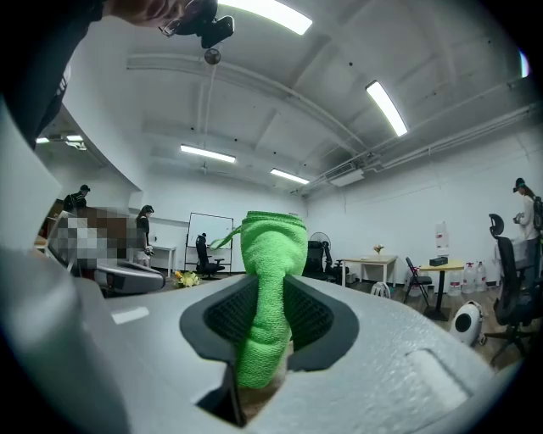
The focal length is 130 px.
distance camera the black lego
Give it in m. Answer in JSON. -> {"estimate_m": null}
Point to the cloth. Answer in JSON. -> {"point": [266, 292]}
